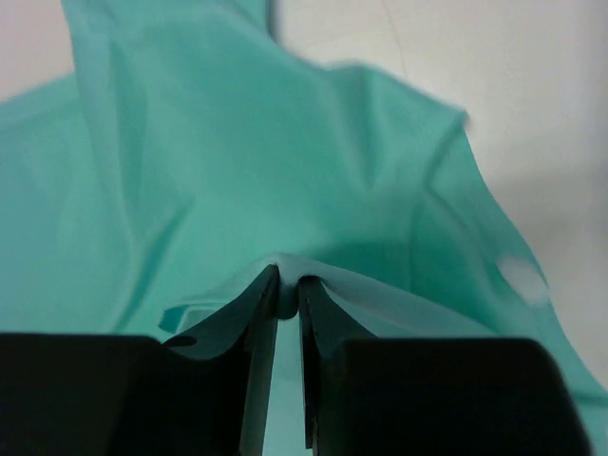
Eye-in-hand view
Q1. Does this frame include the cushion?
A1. no

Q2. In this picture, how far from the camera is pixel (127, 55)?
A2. Close to 24.8 centimetres.

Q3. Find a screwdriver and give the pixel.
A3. The camera can't see the screwdriver from here.

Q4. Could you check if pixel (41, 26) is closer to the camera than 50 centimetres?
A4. yes

